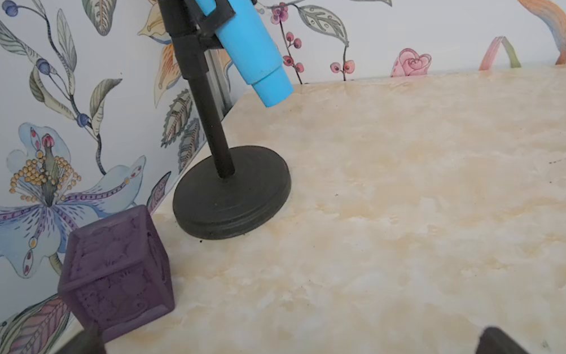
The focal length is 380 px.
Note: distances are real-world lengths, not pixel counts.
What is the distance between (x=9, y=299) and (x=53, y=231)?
0.058 metres

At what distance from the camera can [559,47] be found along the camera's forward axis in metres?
0.412

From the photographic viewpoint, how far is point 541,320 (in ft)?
0.709

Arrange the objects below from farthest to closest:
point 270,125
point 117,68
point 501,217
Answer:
point 270,125
point 117,68
point 501,217

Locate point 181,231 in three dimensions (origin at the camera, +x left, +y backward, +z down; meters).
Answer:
(0.089, -0.346, 0.043)

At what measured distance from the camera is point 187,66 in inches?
11.45

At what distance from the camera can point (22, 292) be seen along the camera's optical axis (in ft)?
1.075

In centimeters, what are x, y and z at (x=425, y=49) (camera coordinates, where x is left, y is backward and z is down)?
(-17.8, -45.6, -14.9)

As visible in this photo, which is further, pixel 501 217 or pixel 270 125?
pixel 270 125

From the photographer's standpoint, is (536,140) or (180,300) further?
(536,140)

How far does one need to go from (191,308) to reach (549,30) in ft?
1.491

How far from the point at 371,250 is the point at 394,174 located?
0.277ft

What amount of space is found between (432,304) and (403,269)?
0.029 meters

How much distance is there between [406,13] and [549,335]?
1.140 ft

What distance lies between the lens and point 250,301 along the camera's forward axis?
0.274m

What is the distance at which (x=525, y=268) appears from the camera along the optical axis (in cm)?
24.2

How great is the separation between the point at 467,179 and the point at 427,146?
5.6cm

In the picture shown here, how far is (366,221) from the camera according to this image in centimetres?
30.3

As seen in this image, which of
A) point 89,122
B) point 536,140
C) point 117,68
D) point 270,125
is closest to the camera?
point 536,140

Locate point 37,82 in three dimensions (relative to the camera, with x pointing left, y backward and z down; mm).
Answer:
(215, -332, -79)

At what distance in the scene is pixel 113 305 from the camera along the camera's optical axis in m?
0.267

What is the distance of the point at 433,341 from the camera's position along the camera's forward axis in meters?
0.223

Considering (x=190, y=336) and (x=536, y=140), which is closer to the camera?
(x=190, y=336)
